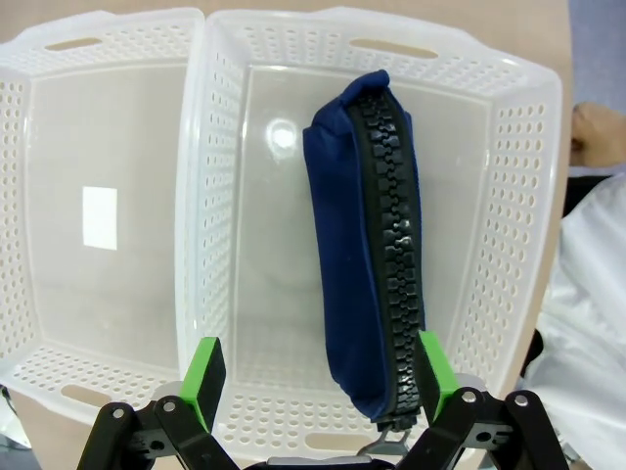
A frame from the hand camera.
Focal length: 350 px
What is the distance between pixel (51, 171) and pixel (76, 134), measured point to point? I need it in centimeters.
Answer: 4.3 cm.
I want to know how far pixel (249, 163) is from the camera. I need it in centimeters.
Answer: 25.1 cm.
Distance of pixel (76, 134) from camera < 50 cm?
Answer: Yes.
